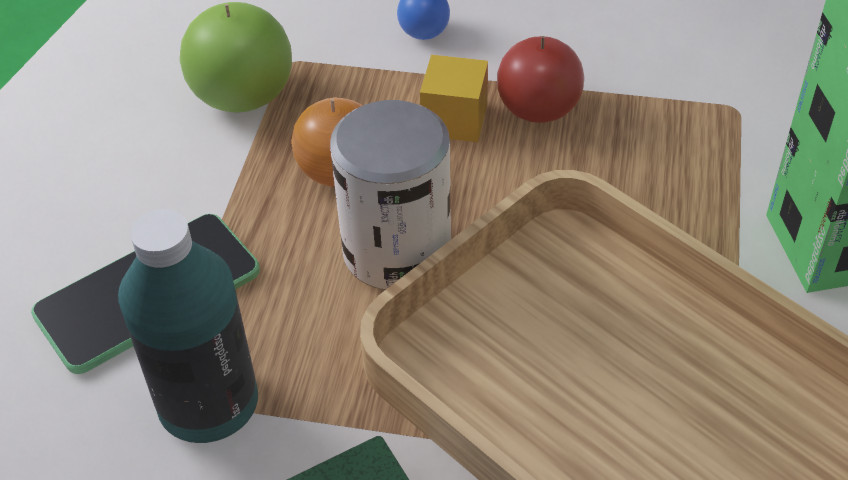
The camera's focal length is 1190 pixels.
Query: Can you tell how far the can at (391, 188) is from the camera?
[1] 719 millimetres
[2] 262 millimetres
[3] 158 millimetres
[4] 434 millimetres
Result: [1]
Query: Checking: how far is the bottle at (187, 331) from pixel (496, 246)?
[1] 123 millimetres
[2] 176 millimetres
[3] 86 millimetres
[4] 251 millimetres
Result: [4]
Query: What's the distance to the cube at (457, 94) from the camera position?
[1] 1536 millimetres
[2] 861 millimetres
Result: [2]
